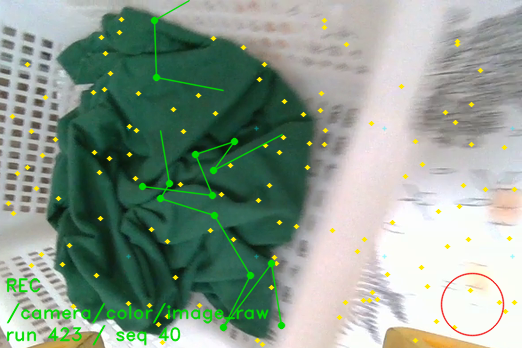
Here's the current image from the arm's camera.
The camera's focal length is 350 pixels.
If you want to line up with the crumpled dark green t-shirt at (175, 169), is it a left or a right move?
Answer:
From what I can see, left.
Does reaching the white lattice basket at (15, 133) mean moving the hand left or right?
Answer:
The white lattice basket at (15, 133)? left.
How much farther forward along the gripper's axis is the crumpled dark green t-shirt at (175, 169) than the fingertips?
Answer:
6.0 inches or so.
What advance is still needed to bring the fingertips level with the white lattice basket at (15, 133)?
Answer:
9.8 inches or so.
